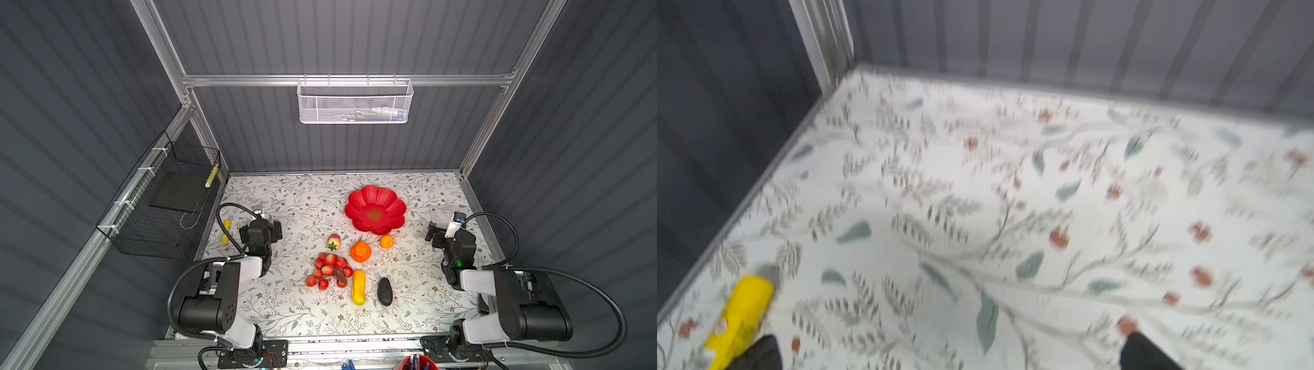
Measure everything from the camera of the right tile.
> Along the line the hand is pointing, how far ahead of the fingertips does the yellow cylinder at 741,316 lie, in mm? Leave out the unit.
104
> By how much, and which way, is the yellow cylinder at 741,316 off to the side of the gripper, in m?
0.140 to the left
